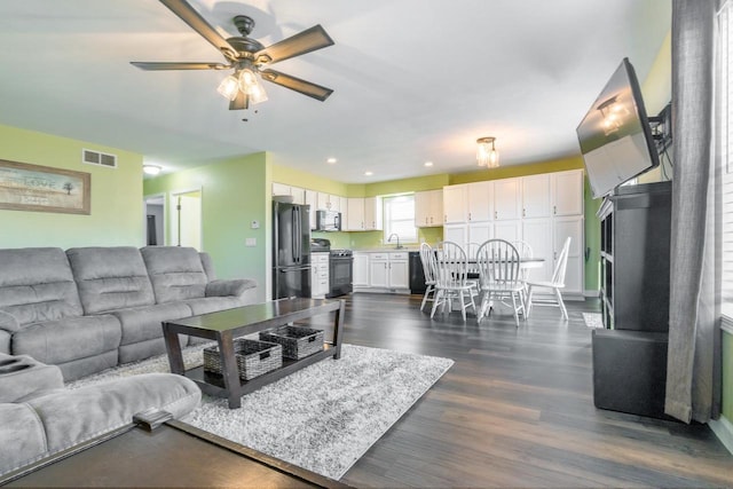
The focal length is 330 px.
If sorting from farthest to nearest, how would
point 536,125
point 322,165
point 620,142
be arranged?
point 322,165
point 536,125
point 620,142

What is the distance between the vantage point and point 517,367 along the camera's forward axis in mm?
2506

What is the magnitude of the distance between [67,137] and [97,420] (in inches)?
211

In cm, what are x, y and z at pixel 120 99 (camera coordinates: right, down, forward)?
(-248, -147, 336)

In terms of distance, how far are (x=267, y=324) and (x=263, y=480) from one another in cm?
153

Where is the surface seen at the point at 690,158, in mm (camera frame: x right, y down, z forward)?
(1528, -406, 1572)

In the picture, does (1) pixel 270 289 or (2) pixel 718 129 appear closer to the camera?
(2) pixel 718 129

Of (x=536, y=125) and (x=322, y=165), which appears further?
(x=322, y=165)

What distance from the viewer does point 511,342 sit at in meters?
3.12

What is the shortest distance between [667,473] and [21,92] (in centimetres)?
540

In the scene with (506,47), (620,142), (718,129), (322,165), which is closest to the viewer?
(718,129)

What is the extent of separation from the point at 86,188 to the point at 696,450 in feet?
21.3

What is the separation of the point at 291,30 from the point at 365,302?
422cm

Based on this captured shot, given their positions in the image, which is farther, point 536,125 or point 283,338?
point 536,125

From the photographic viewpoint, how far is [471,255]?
6105 millimetres

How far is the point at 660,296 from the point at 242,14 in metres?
3.05

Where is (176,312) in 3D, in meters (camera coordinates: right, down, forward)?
(-1.66, 0.59, 2.92)

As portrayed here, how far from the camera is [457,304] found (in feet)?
17.4

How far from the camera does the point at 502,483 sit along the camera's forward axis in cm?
126

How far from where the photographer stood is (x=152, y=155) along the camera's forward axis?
5391mm

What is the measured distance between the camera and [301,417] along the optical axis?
1761 mm

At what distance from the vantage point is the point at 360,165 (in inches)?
242

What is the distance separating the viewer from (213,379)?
2086 millimetres
